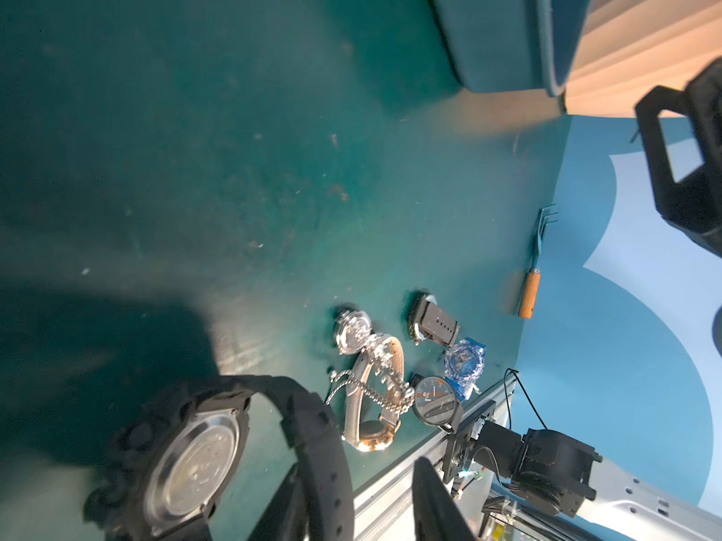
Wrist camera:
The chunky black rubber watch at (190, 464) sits 0.09 m from the camera.
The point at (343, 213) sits 0.17 m from the camera.
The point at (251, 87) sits 0.12 m from the camera.
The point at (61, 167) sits 0.08 m from the camera.
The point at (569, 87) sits 0.48 m from the camera.
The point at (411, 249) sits 0.23 m from the camera.
